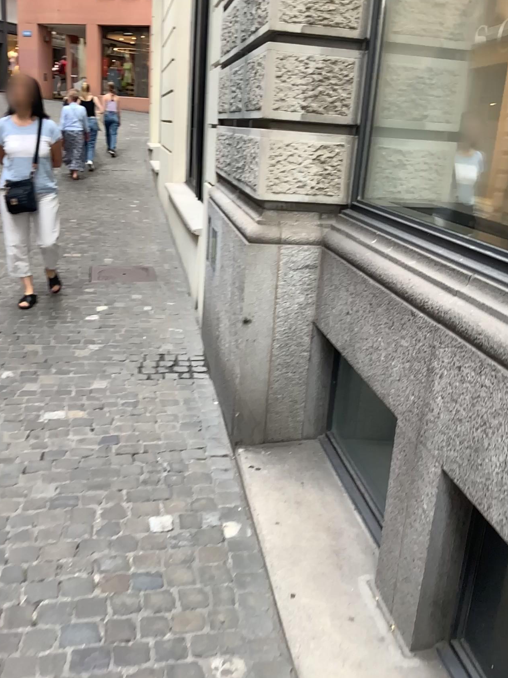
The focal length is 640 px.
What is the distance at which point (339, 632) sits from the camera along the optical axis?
6.10ft

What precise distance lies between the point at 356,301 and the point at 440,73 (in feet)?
3.74

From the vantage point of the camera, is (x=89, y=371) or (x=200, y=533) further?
(x=89, y=371)

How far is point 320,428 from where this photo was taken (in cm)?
302

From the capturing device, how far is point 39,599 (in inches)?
77.8

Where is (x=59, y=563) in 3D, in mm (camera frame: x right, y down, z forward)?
(-638, 737, 2136)

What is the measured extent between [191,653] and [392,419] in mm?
1073

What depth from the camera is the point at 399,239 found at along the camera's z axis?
2.03 metres

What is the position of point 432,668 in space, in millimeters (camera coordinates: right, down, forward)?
(482, 891, 1751)

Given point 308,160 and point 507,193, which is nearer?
point 308,160

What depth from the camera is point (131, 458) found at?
9.37 feet

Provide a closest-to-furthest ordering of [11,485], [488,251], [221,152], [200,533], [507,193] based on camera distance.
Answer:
[488,251] → [200,533] → [11,485] → [221,152] → [507,193]

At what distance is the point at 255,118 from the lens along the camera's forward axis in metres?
2.58

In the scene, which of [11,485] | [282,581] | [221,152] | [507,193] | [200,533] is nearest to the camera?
[282,581]

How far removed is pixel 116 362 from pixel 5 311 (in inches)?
52.4

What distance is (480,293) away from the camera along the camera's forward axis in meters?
1.54

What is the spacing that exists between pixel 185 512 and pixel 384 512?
88cm

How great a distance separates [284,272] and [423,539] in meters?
1.31

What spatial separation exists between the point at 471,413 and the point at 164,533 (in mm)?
1300

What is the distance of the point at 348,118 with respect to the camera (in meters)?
2.55

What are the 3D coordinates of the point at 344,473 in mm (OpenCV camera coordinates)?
(368, 541, 2592)

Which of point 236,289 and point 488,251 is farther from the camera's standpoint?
point 236,289

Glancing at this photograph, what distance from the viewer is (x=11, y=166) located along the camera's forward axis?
450 centimetres
